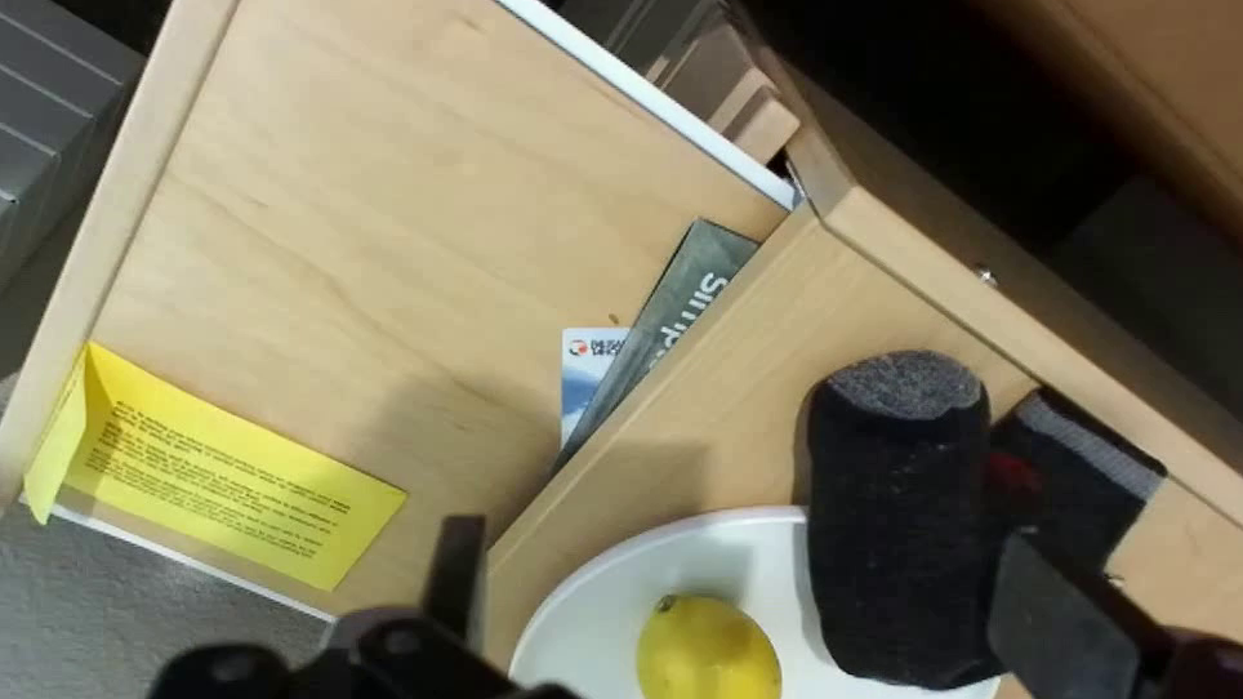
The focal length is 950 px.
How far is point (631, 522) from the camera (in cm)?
46.2
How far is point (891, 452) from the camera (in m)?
0.399
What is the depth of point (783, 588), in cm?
47.6
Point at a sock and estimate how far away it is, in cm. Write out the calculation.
Location: (901, 408)
Edge pixels: (807, 525), (984, 517)
Span in pixels = √((984 - 807)² + (525 - 517)²) = 177 px
True span ≈ 7.4 cm
Depth = focal length · true span / span in pixels = 950 · 7.4 / 177 = 39.7 cm
